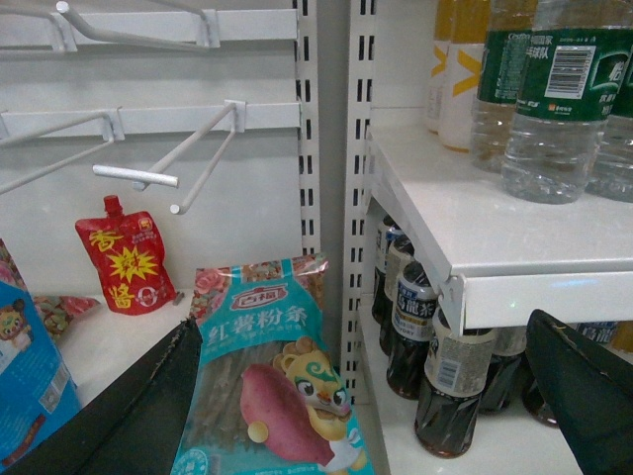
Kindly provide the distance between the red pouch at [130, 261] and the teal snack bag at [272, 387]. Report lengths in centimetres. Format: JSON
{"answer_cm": 29}

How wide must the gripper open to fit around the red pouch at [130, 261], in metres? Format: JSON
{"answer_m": 0.09}

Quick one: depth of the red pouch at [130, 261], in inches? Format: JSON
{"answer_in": 21}

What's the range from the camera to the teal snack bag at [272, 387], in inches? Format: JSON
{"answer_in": 15}

